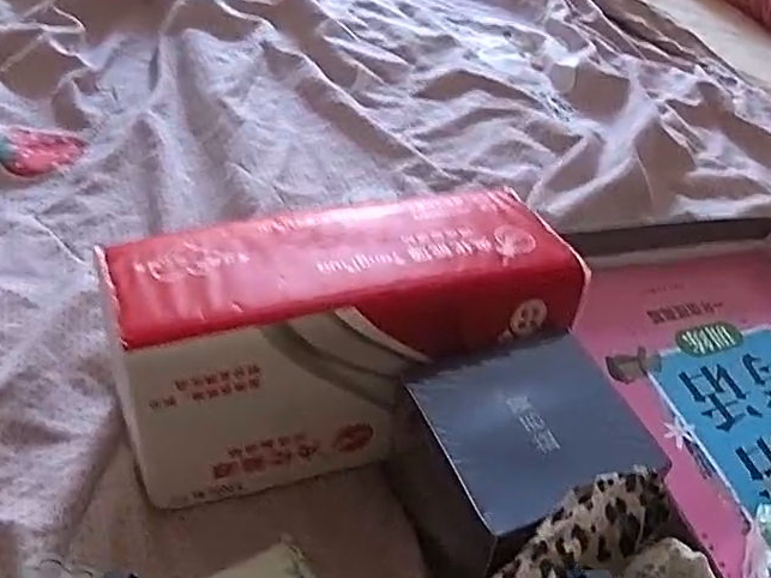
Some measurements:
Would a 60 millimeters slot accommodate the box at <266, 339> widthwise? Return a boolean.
false
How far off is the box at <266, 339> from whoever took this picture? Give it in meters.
0.238 meters
